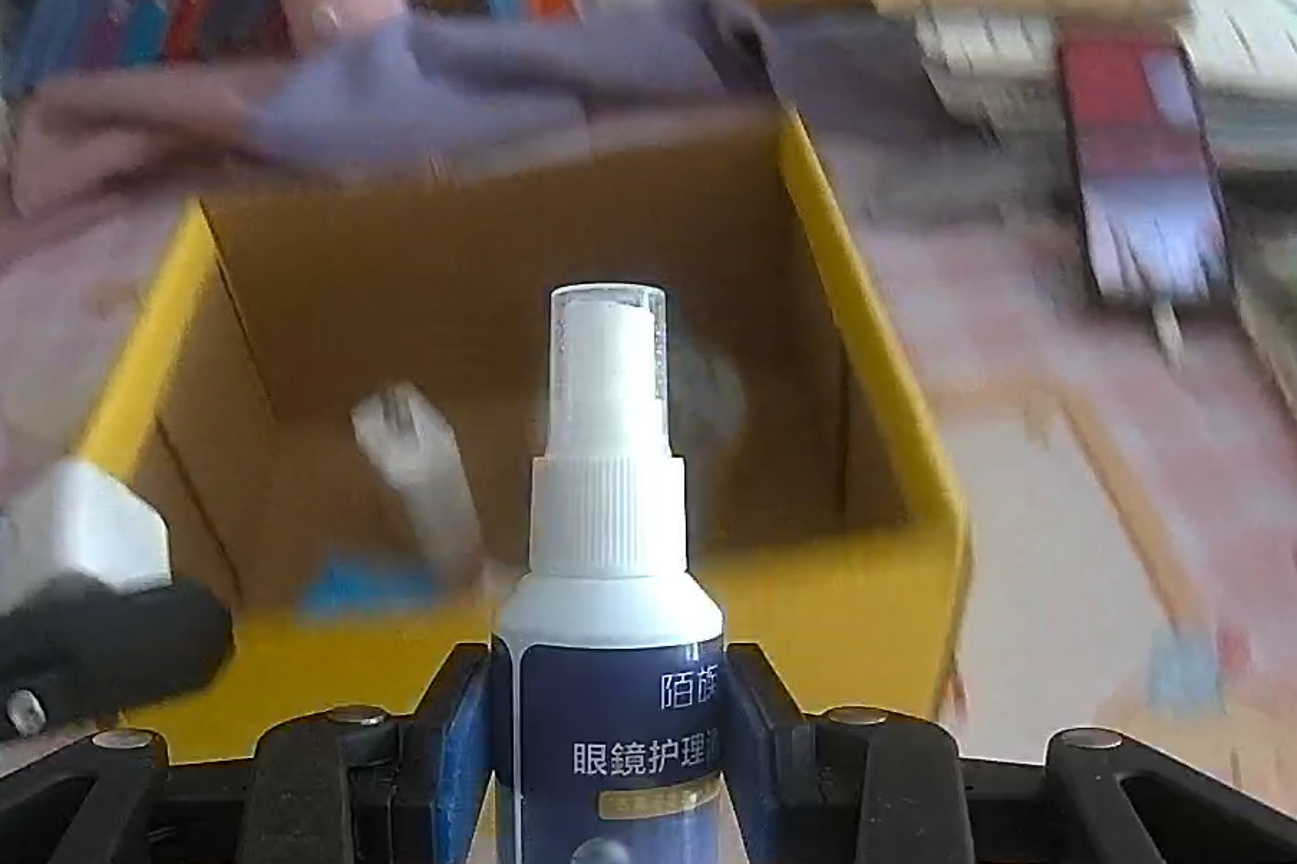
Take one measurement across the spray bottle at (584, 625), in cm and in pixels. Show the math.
Actual size ~ 2.7 cm
Endpoints: (499, 625), (722, 627)
Size in the image = sqrt((722 - 499)**2 + (627 - 625)**2) = 223 px
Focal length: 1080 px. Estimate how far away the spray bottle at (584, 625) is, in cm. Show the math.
Distance from the camera = focal length * actual size / size in the image = 1080 * 2.7 / 223 = 13.1 cm
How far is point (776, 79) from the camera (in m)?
0.609
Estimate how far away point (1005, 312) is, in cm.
46.7
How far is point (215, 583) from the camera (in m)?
0.373
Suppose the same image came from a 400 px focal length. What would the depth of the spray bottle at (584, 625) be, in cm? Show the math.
Distance from the camera = focal length * actual size / size in the image = 400 * 2.7 / 223 = 4.8 cm
